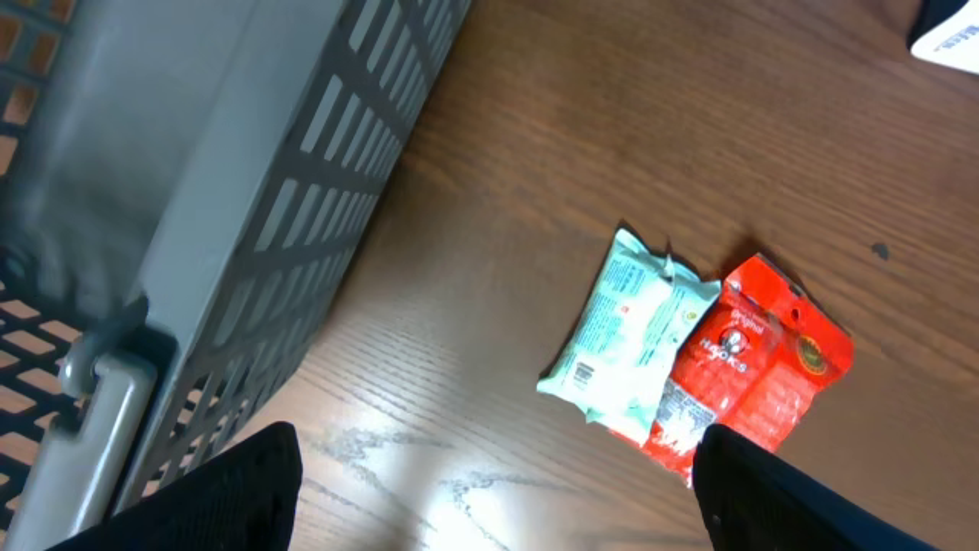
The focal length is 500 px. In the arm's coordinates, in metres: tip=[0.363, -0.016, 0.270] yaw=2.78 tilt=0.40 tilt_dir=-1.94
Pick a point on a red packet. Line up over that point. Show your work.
Red packet: at (767, 352)
Spot straight below the gripper: (491, 298)
Error right in the picture ≈ 0.187 m
Error up in the picture ≈ -0.032 m
Picture right, in the arm's axes = (cos(yaw), sin(yaw)) = (cos(2.78), sin(2.78)) = (-0.935, 0.354)
Picture up, in the arm's axes = (-sin(yaw), cos(yaw)) = (-0.354, -0.935)
Move = error right · picture right + error up · picture up = 0.187 · (-0.935, 0.354) + (-0.032) · (-0.354, -0.935) = (-0.164, 0.096) m
New position = tip + move = (0.363, -0.016) + (-0.164, 0.096) = (0.199, 0.080) m
Distance to move = √((-0.164)² + 0.096²) = 0.190 m
Already lined up (within 0.02 m)? 0.190 ≥ 0.02, so no
